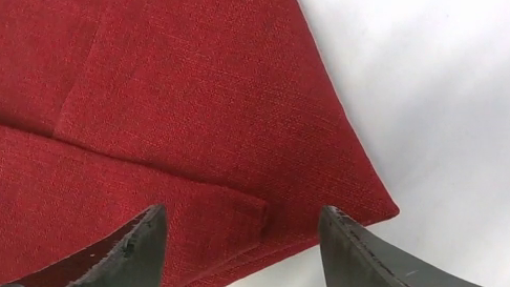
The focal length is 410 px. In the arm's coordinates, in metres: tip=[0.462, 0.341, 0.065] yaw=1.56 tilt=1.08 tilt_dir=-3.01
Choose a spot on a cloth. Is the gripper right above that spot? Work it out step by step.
Cloth: pixel (108, 64)
Going straight down, the gripper lands at: (259, 218)
Offset right in the image ~ -0.083 m
Offset up in the image ~ 0.082 m
Image right, in the arm's axes = (cos(yaw), sin(yaw)) = (cos(1.56), sin(1.56)) = (0.011, 1.000)
Image up, in the arm's axes = (-sin(yaw), cos(yaw)) = (-1.000, 0.011)
Move = offset right * image right + offset up * image up = -0.083 * (0.011, 1.000) + 0.082 * (-1.000, 0.011) = (-0.083, -0.082) m
Target = tip + move = (0.462, 0.341) + (-0.083, -0.082) = (0.379, 0.259) m
Distance to move = sqrt((-0.083)**2 + (-0.082)**2) = 0.117 m
Lined up (within 0.02 m)? 0.117 >= 0.02, so no
